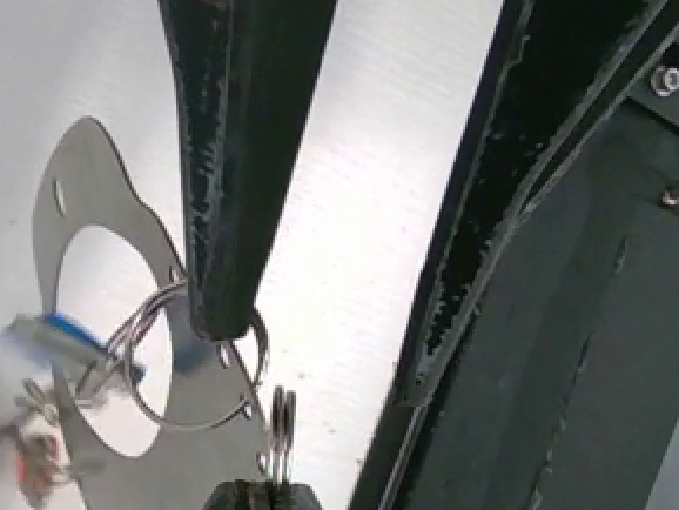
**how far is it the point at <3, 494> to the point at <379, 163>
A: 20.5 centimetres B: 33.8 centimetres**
A: 20.5 centimetres

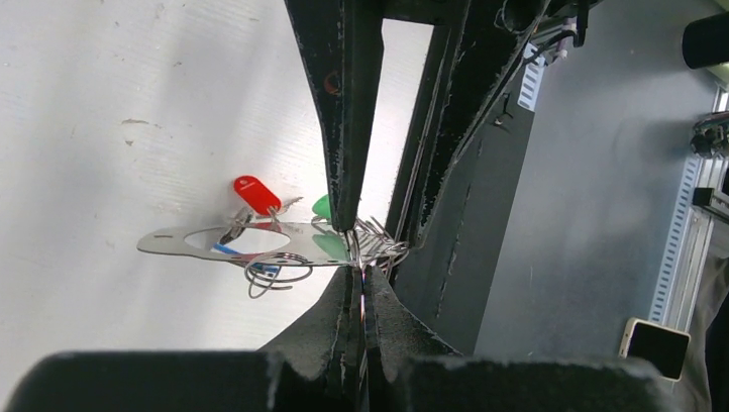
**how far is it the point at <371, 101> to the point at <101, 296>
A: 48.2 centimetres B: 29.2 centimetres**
B: 29.2 centimetres

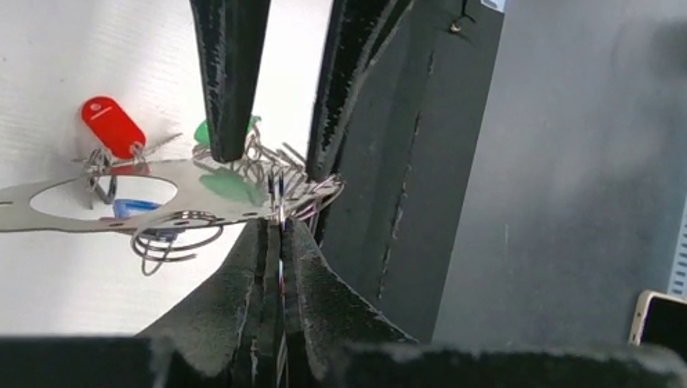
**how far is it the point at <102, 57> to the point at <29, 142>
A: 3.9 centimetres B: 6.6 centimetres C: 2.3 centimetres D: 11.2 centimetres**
B: 6.6 centimetres

